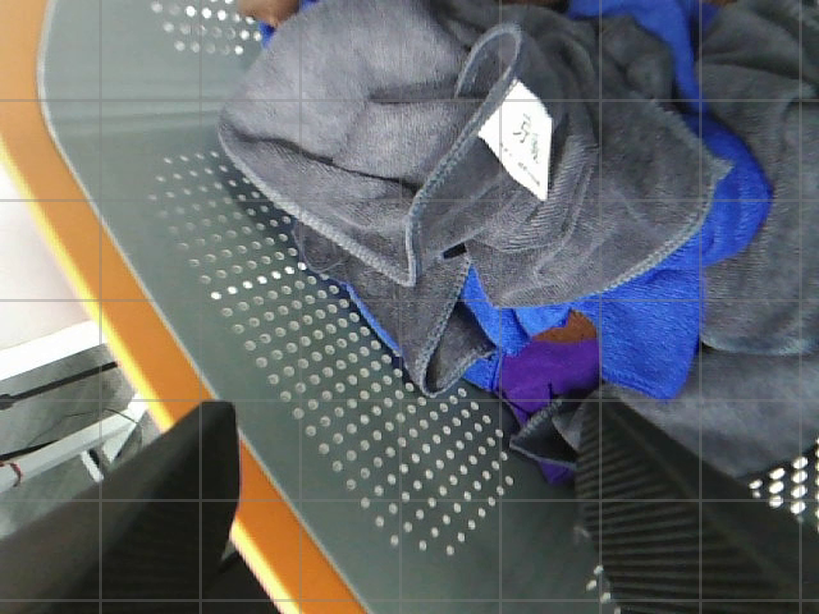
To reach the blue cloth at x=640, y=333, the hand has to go right.
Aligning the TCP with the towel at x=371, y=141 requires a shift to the left.
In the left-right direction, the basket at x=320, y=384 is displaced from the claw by 4.1cm left.
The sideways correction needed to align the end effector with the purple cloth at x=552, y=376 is 8.2cm right.
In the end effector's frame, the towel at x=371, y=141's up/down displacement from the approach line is 3.2cm up.
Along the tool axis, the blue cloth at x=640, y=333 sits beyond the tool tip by 14.4cm.
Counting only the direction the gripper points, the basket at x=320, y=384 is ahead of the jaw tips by 17.6cm.
